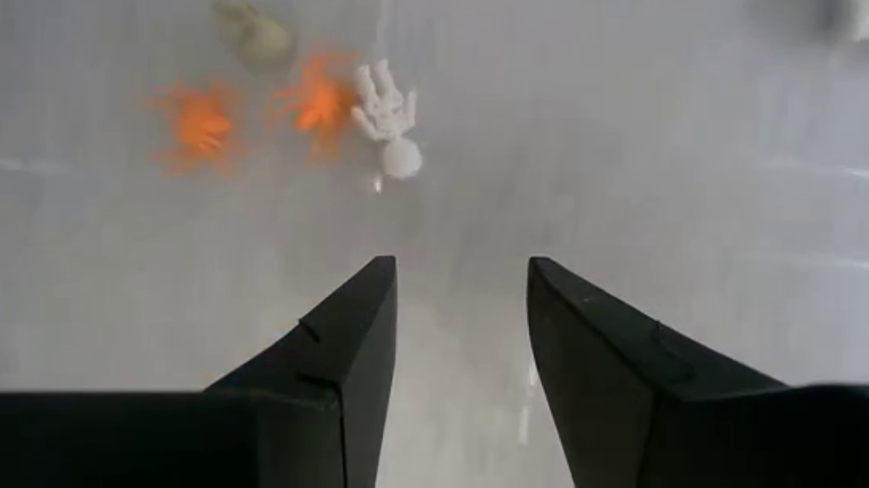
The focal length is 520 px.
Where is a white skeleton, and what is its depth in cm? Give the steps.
Location: (386, 113)
Opposite edges: (379, 61), (390, 175)
Size in the image = sqrt((390 - 379)**2 + (175 - 61)**2) = 115 px
Physical size ~ 3.6 cm
Depth = focal length * physical size / size in the image = 520 * 3.6 / 115 = 16.3 cm
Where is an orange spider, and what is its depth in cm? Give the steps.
Location: (199, 105)
Opposite edges: (196, 90), (199, 161)
Size in the image = sqrt((199 - 196)**2 + (161 - 90)**2) = 71 px
Physical size ~ 2.3 cm
Depth = focal length * physical size / size in the image = 520 * 2.3 / 71 = 16.8 cm
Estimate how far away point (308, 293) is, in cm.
17.1
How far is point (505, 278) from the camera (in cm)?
16.8
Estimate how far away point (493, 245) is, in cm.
16.7
